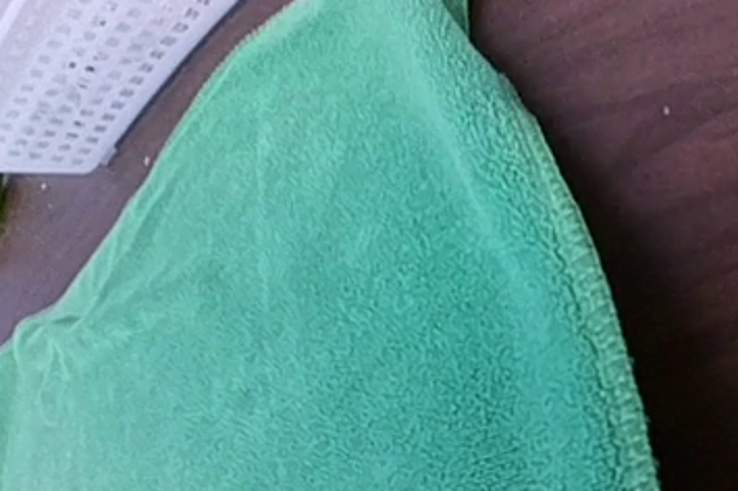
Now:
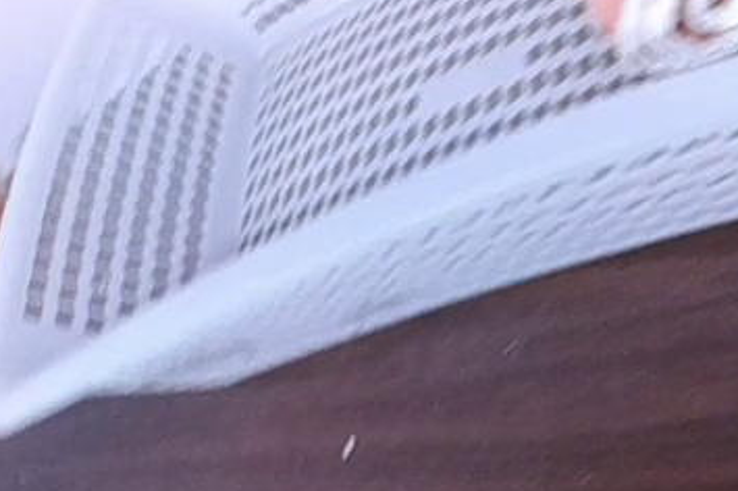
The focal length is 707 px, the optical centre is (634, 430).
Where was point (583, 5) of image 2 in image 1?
out of view
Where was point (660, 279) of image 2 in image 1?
out of view
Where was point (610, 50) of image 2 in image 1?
out of view
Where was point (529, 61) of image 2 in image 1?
out of view
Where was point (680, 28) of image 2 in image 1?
out of view
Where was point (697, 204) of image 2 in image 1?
out of view
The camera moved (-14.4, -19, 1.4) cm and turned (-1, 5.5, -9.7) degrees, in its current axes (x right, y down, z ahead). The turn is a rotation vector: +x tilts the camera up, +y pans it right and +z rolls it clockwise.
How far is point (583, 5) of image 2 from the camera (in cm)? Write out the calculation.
Same point in image 1: out of view, so can't triangulate
Depth ≈ 23.7 cm
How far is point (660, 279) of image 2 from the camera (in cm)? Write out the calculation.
Same point in image 1: out of view, so can't triangulate
Depth ≈ 21.3 cm
